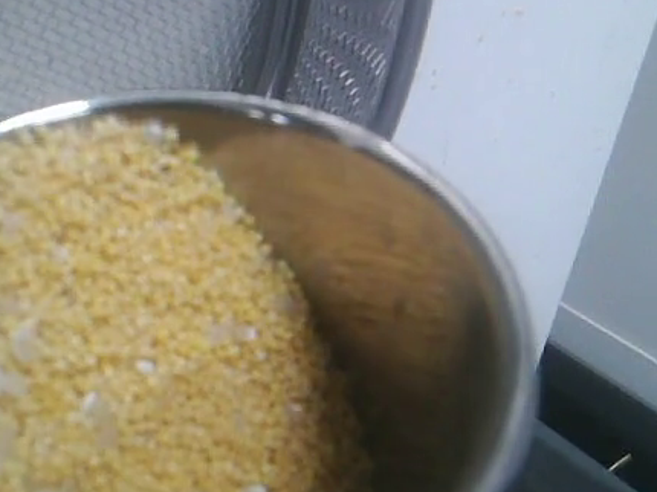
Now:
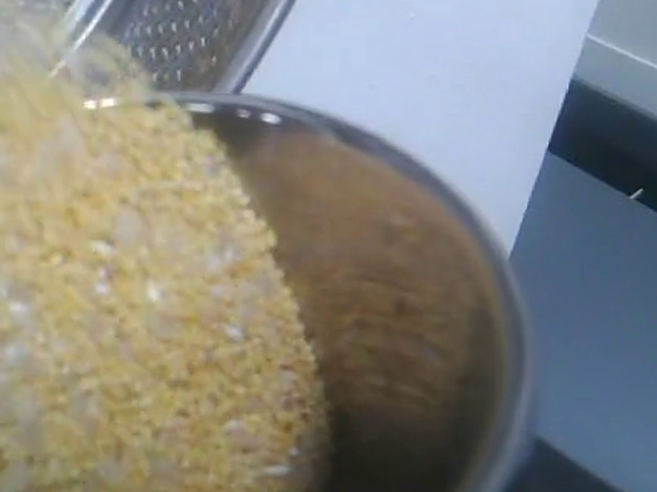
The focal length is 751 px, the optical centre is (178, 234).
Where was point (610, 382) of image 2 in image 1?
out of view
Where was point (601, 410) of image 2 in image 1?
out of view
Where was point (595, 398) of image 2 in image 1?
out of view
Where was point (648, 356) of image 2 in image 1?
out of view
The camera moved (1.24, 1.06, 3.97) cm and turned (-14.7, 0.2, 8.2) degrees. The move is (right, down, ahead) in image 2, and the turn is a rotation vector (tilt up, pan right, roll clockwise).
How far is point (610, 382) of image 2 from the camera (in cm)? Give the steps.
Same point in image 1: out of view, so can't triangulate
Depth by eye ≈ 63.2 cm
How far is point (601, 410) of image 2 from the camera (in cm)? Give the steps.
Same point in image 1: out of view, so can't triangulate
Depth by eye ≈ 62.1 cm
